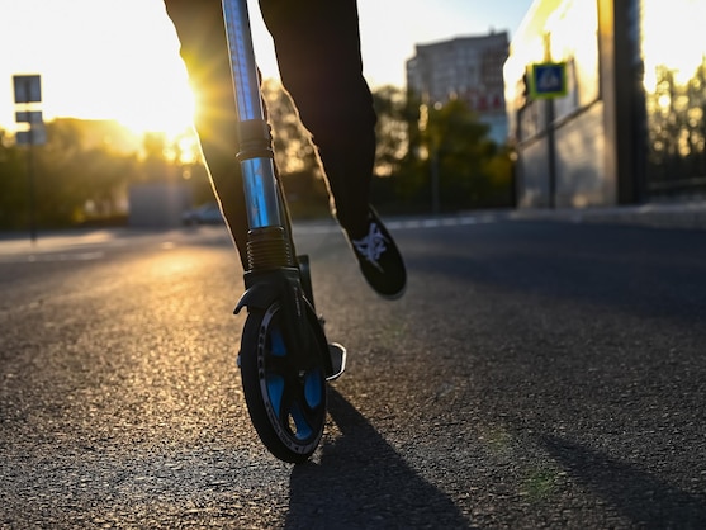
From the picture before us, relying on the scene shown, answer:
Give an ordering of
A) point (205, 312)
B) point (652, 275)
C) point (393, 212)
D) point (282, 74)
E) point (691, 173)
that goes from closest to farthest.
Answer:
point (282, 74), point (205, 312), point (652, 275), point (691, 173), point (393, 212)

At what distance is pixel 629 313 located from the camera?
3689 millimetres

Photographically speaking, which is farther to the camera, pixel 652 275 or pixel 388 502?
pixel 652 275

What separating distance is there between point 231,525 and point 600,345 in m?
1.87

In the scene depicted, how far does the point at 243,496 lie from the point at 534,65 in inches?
1050

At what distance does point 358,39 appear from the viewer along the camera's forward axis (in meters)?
2.21

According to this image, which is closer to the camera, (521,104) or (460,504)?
(460,504)

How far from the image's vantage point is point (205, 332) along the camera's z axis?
11.6ft

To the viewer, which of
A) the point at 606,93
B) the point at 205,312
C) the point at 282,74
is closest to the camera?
the point at 282,74

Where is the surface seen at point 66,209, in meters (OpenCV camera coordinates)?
(-18.93, -3.64, 58.26)

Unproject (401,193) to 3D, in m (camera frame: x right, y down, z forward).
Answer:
(3.28, -4.88, 60.28)

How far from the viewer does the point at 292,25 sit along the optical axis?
211 centimetres

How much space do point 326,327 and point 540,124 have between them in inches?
1252

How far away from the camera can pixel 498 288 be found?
4901mm

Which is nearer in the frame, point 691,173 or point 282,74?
point 282,74

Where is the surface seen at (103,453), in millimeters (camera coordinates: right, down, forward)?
(-505, 380, 1782)

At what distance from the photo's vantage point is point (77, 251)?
12672 millimetres

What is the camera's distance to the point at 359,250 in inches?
108

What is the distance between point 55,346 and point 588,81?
2414cm

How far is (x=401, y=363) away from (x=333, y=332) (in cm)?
76

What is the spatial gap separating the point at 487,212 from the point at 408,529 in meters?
37.0

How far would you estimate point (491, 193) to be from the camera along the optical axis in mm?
58511

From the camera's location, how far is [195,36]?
204 centimetres
